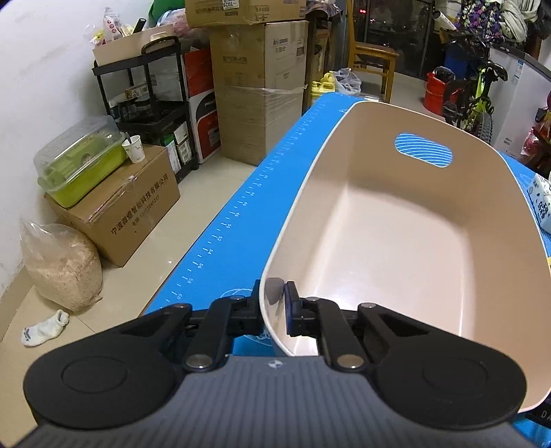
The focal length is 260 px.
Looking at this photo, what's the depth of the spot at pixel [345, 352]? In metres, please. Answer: About 0.062 metres from the camera.
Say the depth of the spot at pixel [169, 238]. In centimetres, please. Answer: The spot at pixel [169, 238] sits about 84.1 centimetres away.
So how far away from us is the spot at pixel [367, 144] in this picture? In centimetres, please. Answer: Its depth is about 29.8 centimetres.
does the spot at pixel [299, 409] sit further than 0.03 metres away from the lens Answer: Yep.
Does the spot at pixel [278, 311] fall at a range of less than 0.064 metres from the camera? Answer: Nope.
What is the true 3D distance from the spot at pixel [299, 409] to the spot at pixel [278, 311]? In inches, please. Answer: Roughly 3.7 inches.
